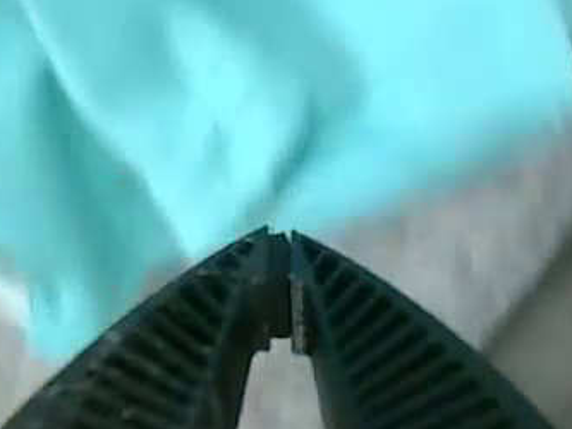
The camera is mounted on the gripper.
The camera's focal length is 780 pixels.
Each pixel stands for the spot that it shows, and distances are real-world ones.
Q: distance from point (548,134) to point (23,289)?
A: 0.141 m
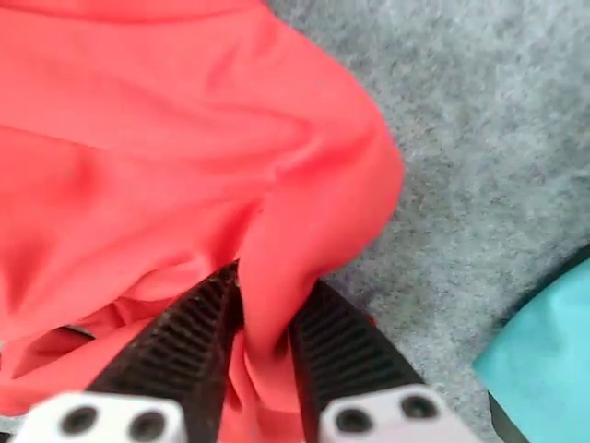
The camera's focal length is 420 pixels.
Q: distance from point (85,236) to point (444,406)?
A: 0.131 m
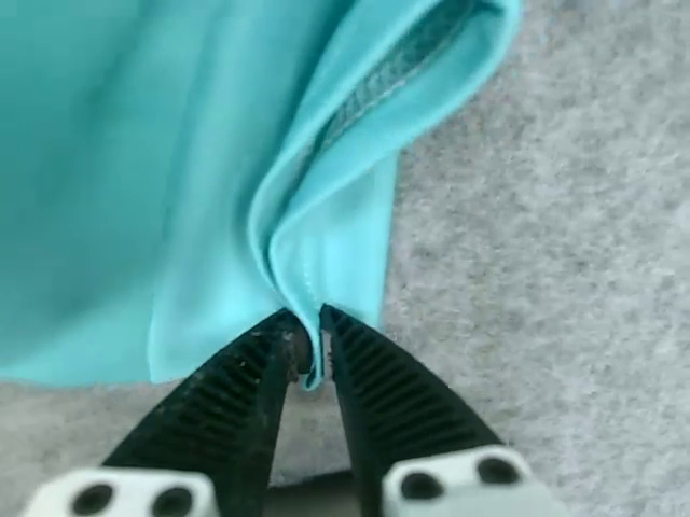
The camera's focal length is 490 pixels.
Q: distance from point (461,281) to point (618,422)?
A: 0.082 m
